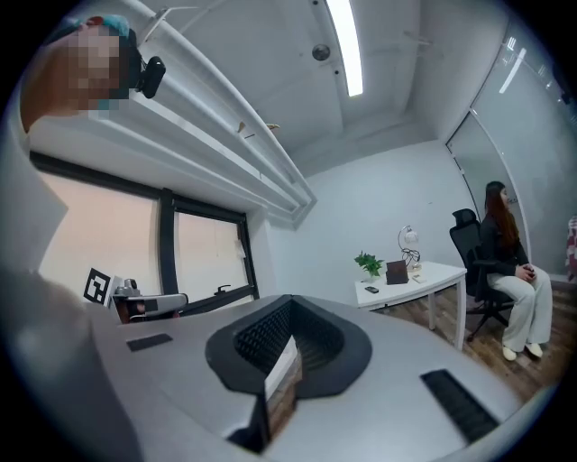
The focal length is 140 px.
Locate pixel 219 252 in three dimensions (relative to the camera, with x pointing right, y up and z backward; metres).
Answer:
(-0.697, -0.220, -1.246)

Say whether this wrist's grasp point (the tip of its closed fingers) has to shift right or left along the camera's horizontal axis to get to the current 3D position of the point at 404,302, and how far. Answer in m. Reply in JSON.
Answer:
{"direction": "right", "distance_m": 0.734}

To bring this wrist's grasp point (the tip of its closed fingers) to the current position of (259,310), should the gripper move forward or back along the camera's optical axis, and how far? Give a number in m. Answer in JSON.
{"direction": "back", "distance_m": 0.022}

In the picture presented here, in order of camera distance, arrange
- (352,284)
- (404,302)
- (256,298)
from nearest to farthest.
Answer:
(404,302)
(256,298)
(352,284)

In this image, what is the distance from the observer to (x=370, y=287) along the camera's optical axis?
3.103 ft

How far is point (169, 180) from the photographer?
0.75 m

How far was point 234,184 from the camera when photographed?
1.25 meters

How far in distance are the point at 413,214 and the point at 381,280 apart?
1451 millimetres

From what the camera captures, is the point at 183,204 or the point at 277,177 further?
the point at 277,177

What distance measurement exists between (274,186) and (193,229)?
1.14 meters

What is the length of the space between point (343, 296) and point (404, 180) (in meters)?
2.17

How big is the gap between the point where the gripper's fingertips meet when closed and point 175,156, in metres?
1.12

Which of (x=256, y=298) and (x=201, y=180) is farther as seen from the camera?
(x=256, y=298)

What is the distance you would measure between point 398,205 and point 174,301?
101.15 inches

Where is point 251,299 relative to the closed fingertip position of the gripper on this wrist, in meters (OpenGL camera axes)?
(-0.448, -0.747, -1.341)

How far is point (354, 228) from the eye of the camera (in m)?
2.06

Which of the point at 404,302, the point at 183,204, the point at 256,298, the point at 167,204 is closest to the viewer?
the point at 404,302

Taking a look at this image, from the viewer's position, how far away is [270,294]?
1.38m

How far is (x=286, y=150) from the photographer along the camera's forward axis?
2.65 metres

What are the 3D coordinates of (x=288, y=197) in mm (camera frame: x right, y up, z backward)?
(-39, 530, -2178)

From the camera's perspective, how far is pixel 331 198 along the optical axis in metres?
2.26

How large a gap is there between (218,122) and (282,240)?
5.107ft

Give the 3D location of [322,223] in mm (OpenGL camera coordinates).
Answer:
(539, 110, -2276)

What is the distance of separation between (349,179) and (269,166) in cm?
155.8

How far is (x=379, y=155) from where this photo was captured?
2003 millimetres

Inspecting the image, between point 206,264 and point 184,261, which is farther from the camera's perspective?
point 206,264

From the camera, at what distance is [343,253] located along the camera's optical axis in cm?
208.6
